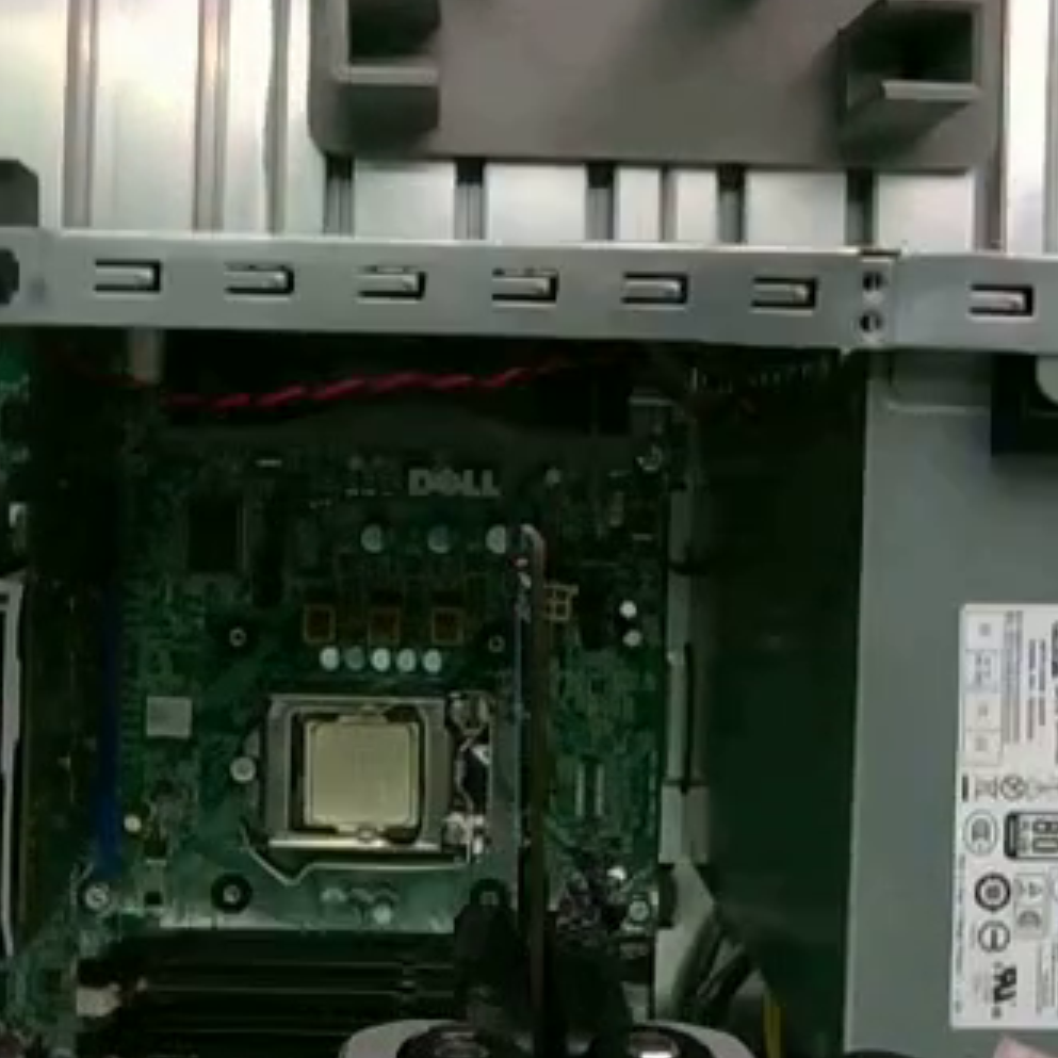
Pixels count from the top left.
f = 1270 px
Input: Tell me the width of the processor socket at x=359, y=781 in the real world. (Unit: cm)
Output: 5.2 centimetres
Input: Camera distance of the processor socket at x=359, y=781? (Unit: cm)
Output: 36.3 centimetres
